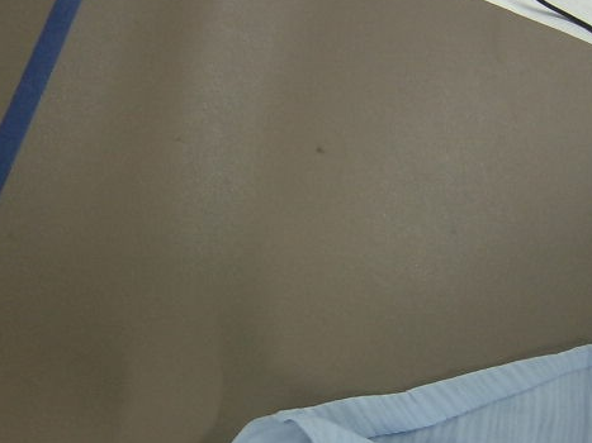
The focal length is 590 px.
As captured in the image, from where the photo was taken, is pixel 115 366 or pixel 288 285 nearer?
pixel 115 366

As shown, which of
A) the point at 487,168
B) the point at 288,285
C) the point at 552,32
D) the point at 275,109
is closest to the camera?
the point at 288,285

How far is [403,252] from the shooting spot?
258 mm

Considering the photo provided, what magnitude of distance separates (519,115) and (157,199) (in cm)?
18.5

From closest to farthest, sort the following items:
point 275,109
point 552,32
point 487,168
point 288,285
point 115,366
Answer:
point 115,366, point 288,285, point 275,109, point 487,168, point 552,32

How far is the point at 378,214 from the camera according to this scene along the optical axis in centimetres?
26.1

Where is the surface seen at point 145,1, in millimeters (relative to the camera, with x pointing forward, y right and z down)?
(263, -67, -97)

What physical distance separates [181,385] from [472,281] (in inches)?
5.28

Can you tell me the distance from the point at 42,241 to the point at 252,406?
100 mm

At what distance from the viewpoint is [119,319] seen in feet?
0.707

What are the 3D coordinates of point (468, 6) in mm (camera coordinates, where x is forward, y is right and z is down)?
(316, 90, -113)

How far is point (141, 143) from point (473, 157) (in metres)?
0.154

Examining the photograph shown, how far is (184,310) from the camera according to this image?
0.223m

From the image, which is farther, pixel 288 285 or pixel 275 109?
pixel 275 109

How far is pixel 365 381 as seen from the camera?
235 mm

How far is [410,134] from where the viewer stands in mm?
279

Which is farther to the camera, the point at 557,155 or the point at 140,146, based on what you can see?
the point at 557,155

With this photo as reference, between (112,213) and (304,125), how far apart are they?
0.304ft

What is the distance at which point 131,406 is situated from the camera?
207mm

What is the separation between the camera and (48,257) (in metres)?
0.216

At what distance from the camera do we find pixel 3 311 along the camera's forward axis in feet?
0.674

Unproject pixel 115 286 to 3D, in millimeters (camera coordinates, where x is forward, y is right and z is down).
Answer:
(219, -68, 25)

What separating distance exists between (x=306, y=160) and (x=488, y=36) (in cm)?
13.0
